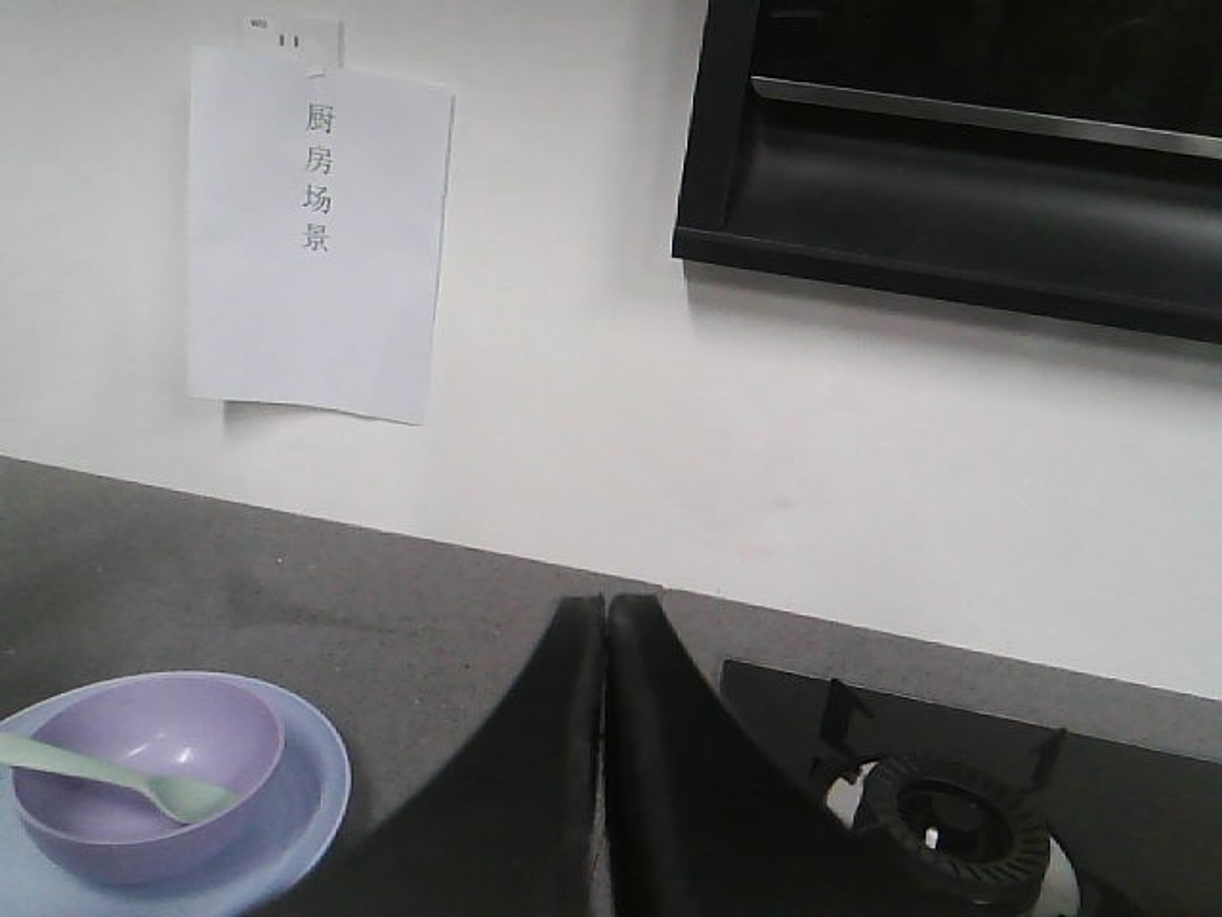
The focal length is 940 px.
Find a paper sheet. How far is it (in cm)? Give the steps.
Pixel: (316, 191)
Edges: (295, 402), (324, 71)
Size in the image = √((324 − 295)² + (402 − 71)²) = 332 px
Real size ≈ 28.0 cm
Distance = focal length × real size ÷ size in the image = 940 × 28.0 ÷ 332 = 79.3 cm
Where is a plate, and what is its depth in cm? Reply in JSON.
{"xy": [302, 801], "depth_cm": 52.9}
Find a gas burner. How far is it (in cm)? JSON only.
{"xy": [974, 841], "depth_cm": 54.4}
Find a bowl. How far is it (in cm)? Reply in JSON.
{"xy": [184, 725], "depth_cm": 58.8}
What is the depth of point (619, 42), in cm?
72.7
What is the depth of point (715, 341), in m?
0.79
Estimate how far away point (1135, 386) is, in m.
0.75
